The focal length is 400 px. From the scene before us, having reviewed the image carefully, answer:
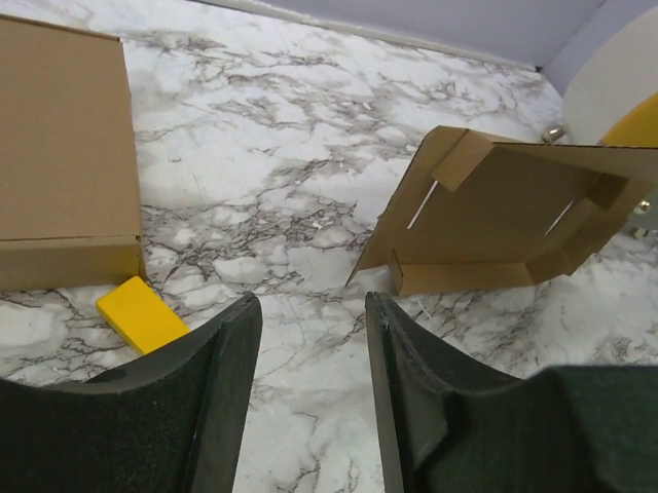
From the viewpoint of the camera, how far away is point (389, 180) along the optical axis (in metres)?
0.425

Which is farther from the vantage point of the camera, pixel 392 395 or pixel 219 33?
pixel 219 33

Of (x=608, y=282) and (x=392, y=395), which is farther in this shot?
(x=608, y=282)

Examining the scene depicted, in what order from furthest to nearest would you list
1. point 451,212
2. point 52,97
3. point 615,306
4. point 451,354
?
1. point 615,306
2. point 451,212
3. point 52,97
4. point 451,354

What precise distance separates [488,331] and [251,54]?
0.379 meters

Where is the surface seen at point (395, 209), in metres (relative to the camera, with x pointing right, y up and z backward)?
(0.042, 0.029, -0.269)

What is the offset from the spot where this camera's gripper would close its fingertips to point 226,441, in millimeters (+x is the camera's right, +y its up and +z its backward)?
(-20, -29, 48)

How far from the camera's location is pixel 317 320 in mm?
305

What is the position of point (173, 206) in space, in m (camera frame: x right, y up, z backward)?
(-0.120, 0.034, -0.303)

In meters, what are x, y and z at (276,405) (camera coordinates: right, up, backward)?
(-0.037, -0.099, -0.261)

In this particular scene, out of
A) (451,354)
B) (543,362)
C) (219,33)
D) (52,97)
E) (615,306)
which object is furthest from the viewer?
(615,306)

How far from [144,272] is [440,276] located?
0.237m

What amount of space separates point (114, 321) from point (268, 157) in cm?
19.9

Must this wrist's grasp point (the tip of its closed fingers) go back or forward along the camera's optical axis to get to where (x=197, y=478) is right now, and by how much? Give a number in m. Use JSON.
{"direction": "back", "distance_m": 0.070}

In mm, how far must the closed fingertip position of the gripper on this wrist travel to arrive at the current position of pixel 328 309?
167

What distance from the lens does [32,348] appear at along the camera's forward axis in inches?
8.72

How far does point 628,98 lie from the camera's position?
45.9 centimetres

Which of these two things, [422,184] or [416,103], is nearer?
[422,184]

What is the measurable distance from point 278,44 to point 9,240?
14.72 inches

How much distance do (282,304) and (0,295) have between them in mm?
169

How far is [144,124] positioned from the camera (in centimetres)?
33.1

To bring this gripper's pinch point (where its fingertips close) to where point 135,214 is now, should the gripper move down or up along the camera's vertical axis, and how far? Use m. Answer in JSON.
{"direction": "up", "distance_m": 0.040}

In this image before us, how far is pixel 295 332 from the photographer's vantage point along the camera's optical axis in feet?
0.962

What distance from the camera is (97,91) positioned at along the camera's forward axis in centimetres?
26.5

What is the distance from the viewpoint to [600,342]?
435 millimetres

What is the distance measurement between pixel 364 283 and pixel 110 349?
192 millimetres

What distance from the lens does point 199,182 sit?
1.067 feet
